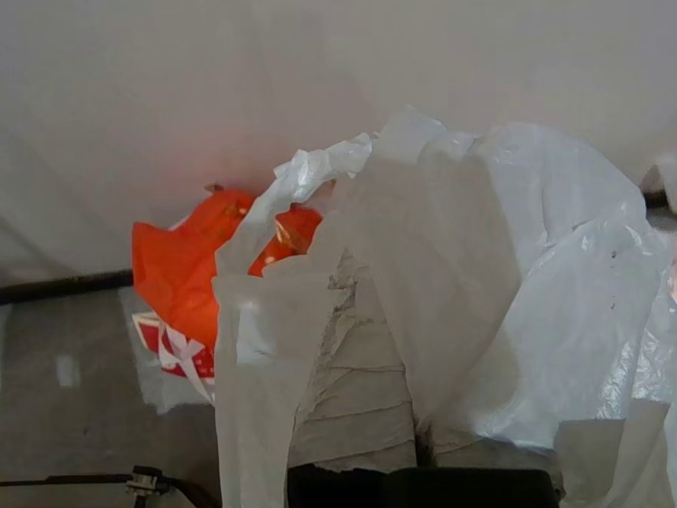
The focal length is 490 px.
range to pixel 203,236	58 centimetres
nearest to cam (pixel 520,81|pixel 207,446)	pixel 520,81
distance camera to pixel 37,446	79 centimetres
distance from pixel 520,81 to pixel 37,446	88 centimetres
